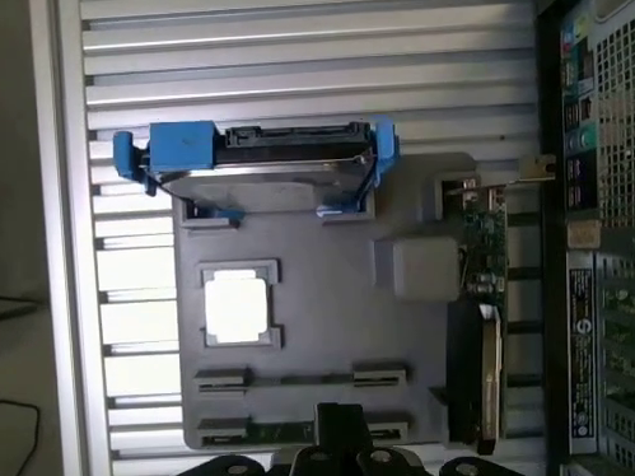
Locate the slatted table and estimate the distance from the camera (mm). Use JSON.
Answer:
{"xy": [276, 33], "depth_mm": 371}

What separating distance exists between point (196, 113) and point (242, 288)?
0.133 meters

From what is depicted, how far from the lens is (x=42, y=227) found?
1.155m

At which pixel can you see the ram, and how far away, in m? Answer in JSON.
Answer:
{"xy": [276, 432], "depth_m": 0.347}

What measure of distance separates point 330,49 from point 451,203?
14.6cm

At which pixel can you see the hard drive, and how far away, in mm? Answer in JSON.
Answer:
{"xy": [264, 167], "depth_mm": 215}

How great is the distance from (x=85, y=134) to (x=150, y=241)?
9.2 centimetres

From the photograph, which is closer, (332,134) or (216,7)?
(332,134)

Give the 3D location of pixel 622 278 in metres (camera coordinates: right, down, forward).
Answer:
(0.194, 0.026, 0.322)

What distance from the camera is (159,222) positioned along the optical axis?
36.6cm

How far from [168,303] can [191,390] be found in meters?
0.065

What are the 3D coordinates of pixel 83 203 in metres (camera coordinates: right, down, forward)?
(-0.173, -0.026, 0.366)

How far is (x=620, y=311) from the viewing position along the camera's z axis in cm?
32.2

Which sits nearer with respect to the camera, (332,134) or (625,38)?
(332,134)

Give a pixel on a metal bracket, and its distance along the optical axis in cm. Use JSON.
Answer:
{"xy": [490, 377], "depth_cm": 28.6}

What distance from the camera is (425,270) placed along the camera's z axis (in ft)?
0.728

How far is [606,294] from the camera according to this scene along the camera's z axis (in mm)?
338

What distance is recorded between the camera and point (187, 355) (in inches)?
14.02

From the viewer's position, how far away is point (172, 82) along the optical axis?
37.0cm

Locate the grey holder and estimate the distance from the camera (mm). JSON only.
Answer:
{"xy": [327, 288], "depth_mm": 358}

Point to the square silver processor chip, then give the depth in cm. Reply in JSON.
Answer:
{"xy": [238, 307], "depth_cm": 34.4}

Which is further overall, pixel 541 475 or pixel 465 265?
pixel 541 475

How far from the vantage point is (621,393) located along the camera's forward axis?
0.320 metres
